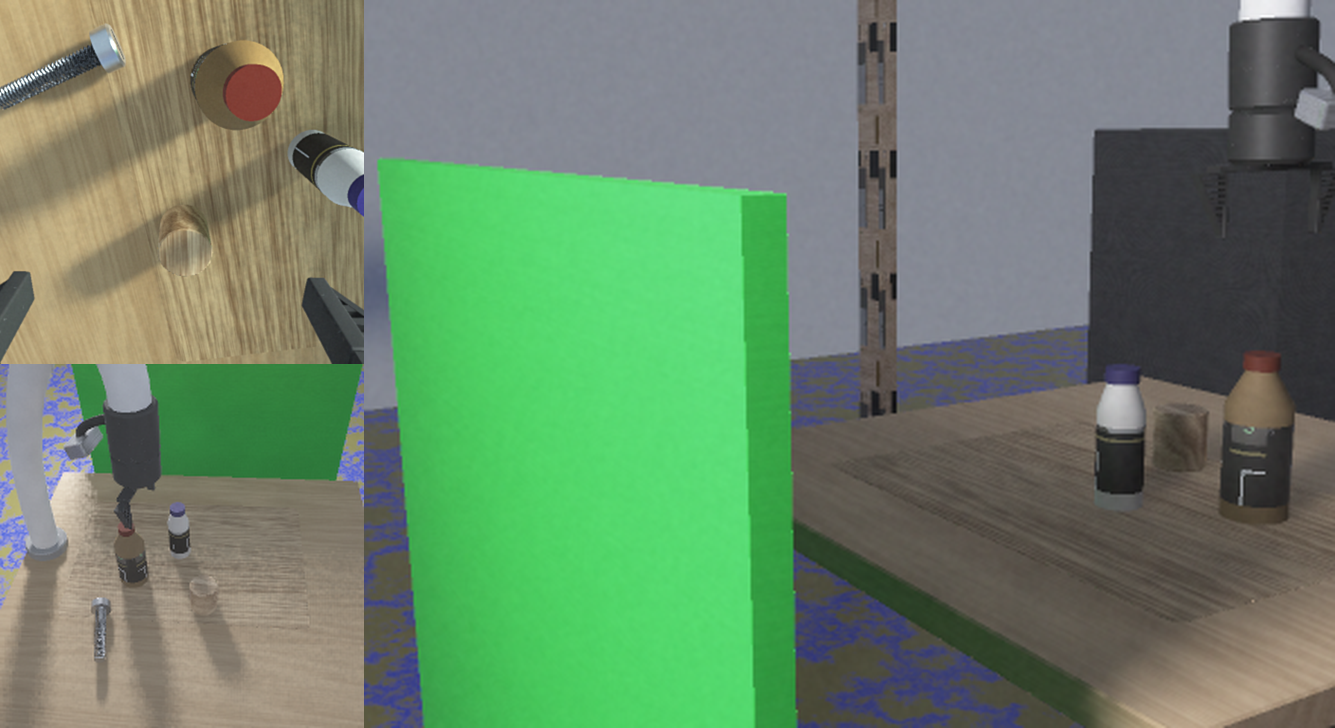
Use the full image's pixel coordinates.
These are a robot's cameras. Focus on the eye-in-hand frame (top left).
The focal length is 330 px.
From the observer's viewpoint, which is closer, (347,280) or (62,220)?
(62,220)

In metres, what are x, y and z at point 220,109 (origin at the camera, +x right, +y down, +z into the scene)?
(0.024, -0.045, 0.212)

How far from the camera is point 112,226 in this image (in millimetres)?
368

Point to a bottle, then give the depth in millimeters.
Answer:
(241,87), 183 millimeters

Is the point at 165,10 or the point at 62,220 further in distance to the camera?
the point at 62,220

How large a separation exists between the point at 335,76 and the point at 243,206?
0.151 metres

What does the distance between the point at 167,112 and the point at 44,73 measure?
0.384ft

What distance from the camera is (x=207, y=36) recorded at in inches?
11.96

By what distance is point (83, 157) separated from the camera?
0.340 meters

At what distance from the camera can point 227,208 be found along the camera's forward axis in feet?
1.189

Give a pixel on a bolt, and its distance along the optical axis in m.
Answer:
[64,68], 0.285 m

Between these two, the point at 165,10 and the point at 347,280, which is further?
the point at 347,280

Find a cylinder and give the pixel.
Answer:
(184, 241)

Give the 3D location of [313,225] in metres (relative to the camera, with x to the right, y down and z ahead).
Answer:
(0.141, 0.047, 0.371)

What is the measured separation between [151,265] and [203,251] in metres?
0.095

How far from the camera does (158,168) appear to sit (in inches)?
13.62

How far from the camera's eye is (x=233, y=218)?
36.7 centimetres

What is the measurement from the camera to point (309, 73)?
0.317 meters

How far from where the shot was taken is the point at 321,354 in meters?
0.435

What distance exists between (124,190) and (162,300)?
0.147 m
